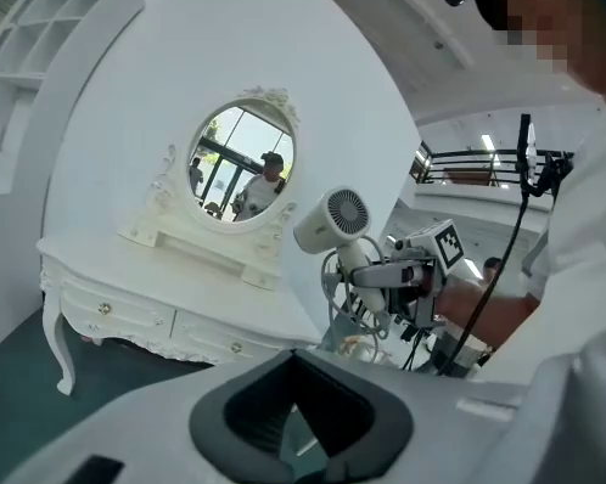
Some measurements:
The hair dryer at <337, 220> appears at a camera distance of 9.0 in.
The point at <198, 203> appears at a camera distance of 29.2 in.
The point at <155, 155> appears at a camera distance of 24.1 in.
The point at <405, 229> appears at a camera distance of 163.7 in.
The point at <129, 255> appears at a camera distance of 17.9 in.
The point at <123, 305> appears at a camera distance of 14.0 in.
